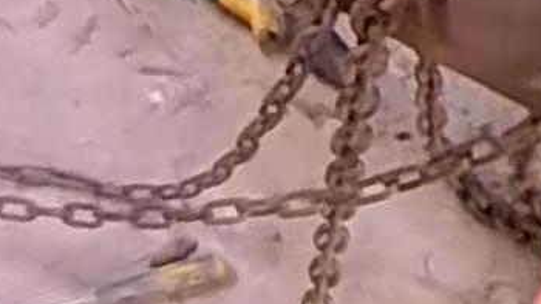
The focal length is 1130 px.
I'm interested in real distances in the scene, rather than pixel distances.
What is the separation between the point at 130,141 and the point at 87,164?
3.2cm

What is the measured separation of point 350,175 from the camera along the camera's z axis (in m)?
0.547

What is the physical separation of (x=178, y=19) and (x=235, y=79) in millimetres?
58

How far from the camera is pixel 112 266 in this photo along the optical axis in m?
0.737

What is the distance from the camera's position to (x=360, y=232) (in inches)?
29.41

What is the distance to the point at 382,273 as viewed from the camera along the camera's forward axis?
73.9 centimetres

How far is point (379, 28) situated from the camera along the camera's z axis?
44.0 cm

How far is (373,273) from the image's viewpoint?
74.0 centimetres

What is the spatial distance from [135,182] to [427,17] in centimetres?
35.7

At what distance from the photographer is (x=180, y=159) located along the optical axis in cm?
76.0

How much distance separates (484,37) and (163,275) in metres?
0.348

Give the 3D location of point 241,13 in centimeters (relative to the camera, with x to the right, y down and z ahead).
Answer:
(-1.9, -9.4, 77.5)

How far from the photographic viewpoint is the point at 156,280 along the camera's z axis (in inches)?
28.39

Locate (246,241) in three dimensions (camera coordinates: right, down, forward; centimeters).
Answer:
(-1.6, 5.9, 74.5)

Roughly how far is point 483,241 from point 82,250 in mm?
262

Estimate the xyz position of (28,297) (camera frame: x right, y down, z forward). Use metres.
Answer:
(-0.155, 0.093, 0.732)

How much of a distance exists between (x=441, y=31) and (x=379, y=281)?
1.070 feet

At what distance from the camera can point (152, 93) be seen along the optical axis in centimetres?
77.5
